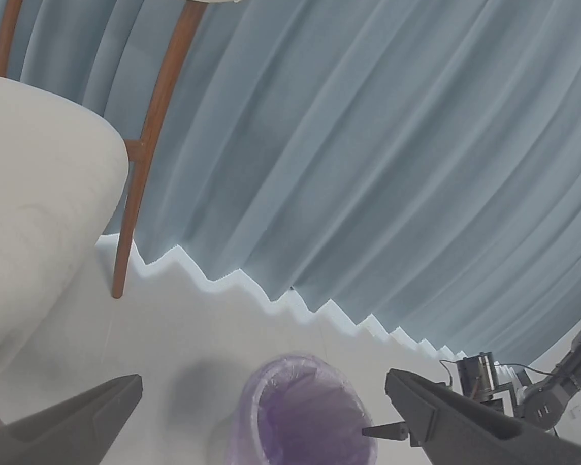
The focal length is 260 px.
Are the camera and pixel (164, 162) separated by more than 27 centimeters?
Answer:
yes
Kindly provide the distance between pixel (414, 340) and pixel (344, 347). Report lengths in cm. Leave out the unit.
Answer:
51.9
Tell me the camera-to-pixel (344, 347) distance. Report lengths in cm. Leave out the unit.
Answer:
85.4
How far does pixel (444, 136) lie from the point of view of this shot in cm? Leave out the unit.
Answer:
60.2
